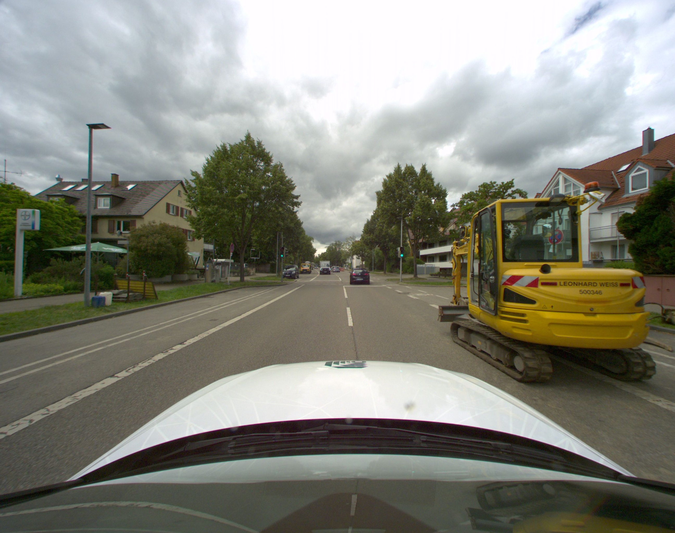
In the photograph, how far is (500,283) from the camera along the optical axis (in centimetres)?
354

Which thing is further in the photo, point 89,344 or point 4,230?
point 4,230

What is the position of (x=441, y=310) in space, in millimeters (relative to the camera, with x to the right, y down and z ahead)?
(2270, 1039, 5781)

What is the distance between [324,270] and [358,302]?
124 feet

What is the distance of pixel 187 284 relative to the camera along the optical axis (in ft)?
59.4

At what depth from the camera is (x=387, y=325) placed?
6593 millimetres

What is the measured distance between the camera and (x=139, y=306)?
9147 millimetres

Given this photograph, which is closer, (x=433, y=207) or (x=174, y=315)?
(x=174, y=315)

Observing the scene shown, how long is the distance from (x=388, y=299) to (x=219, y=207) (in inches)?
540

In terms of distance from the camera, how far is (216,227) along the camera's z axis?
67.4 feet

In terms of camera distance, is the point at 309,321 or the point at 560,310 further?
the point at 309,321

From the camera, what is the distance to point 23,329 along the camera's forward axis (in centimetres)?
590

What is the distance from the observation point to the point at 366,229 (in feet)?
140

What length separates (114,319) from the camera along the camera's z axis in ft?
24.8

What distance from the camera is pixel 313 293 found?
583 inches

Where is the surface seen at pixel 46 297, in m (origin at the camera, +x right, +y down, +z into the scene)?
(-12.30, 1.34, 10.49)

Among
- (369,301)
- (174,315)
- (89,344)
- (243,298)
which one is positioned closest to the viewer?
(89,344)

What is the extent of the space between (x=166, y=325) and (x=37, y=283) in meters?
10.8

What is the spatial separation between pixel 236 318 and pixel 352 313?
3581mm

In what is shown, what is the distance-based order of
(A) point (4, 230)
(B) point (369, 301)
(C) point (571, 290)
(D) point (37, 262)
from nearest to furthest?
(C) point (571, 290), (B) point (369, 301), (A) point (4, 230), (D) point (37, 262)

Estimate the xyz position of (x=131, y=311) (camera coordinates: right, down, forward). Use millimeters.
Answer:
(-7065, 1534, 8465)

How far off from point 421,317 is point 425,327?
1.34m

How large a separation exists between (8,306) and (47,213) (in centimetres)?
1895
